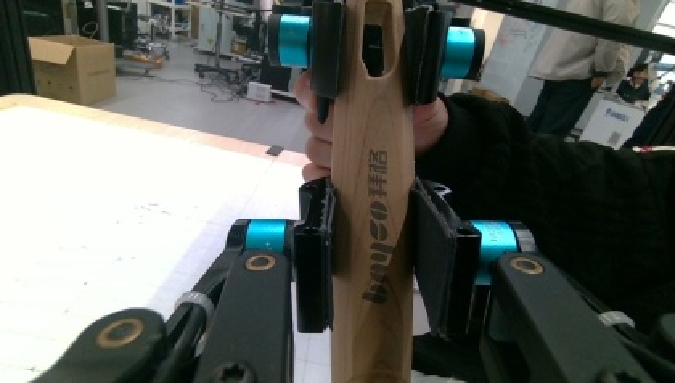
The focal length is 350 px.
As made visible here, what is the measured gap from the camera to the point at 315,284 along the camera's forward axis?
7.4 centimetres

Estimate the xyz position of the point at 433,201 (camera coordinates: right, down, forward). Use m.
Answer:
(0.024, 0.003, 0.086)

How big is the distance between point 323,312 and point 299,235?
0.018 meters

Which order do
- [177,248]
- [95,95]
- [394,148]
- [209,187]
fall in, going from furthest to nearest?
[95,95] → [209,187] → [177,248] → [394,148]

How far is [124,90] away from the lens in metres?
2.614

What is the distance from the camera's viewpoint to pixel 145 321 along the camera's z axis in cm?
5.7

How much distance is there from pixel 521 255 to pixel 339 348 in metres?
0.048

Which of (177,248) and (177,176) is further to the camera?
(177,176)

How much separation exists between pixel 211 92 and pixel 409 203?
3387 mm

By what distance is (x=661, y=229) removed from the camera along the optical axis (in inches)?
10.40

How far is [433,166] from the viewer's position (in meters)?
0.245

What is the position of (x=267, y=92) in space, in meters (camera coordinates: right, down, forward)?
(-0.648, -0.917, 3.218)

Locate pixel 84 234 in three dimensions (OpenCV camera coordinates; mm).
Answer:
(-222, 37, 302)

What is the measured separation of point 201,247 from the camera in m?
0.322

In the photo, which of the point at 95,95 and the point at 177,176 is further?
the point at 95,95

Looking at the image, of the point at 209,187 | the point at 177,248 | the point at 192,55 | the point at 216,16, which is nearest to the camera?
the point at 177,248

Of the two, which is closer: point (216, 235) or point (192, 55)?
point (216, 235)

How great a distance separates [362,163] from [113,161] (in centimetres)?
43.8

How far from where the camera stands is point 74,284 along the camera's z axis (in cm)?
25.3

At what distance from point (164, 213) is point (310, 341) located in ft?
0.673

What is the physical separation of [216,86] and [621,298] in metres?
3.577

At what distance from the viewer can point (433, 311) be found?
0.079 m

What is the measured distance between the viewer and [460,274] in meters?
0.071
